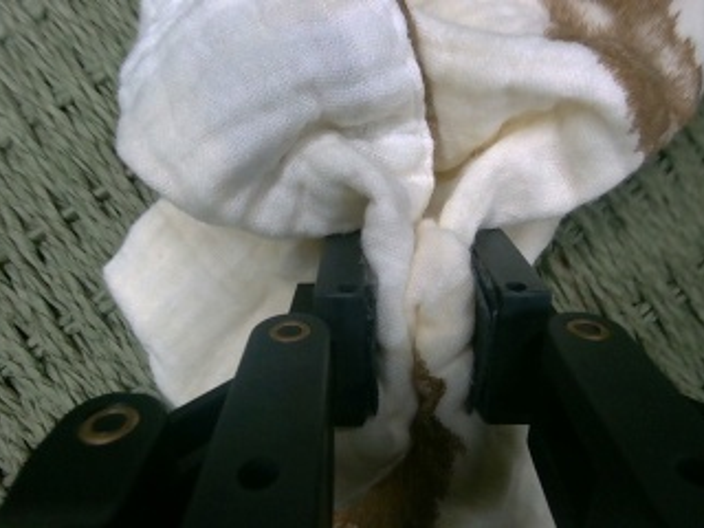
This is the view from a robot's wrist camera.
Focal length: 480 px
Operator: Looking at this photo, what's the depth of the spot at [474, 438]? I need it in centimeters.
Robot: 9 centimeters
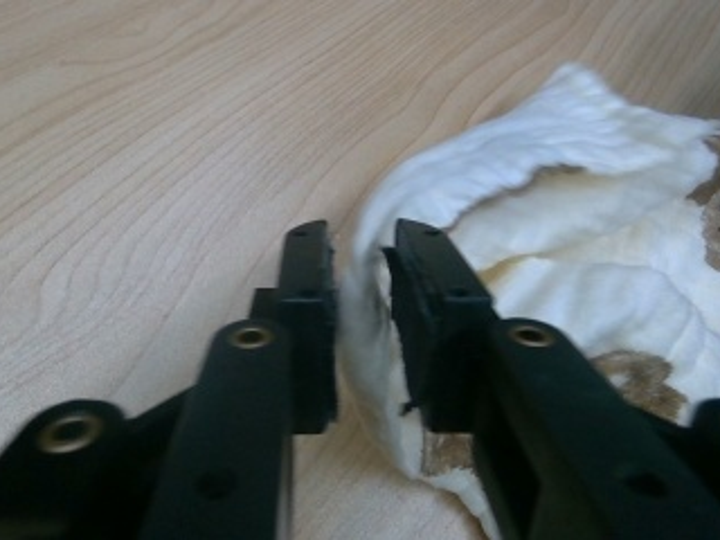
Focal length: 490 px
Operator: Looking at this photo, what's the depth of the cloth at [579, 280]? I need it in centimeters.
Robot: 15 centimeters
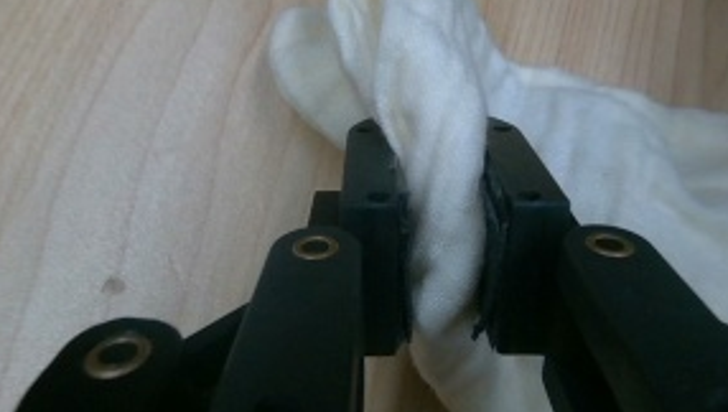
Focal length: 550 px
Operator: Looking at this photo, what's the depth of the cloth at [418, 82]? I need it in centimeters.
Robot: 9 centimeters
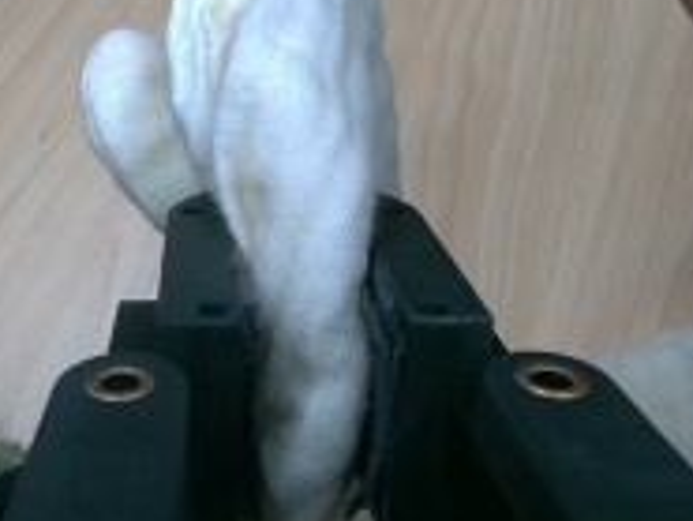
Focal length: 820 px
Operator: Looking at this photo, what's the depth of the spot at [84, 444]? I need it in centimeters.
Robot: 6 centimeters
